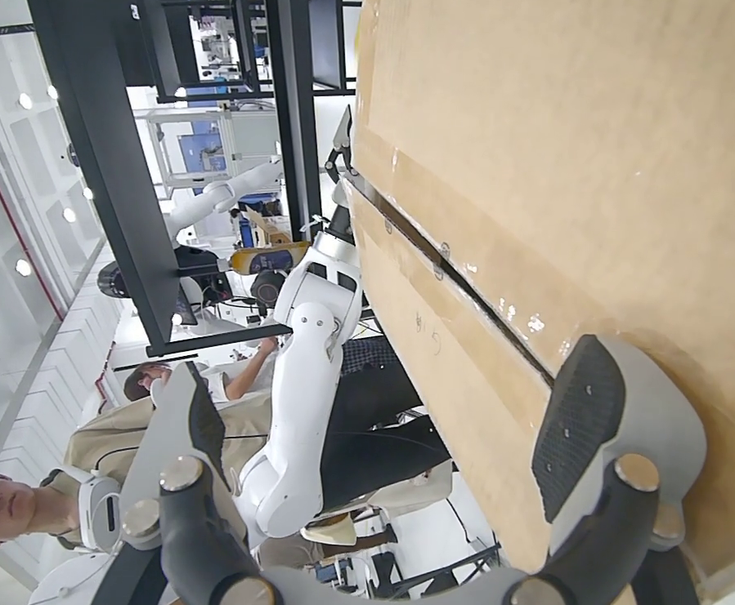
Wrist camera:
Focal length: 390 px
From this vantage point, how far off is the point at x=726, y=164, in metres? 0.065
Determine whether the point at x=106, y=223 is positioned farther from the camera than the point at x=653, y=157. yes
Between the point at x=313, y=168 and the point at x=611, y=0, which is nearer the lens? point at x=611, y=0
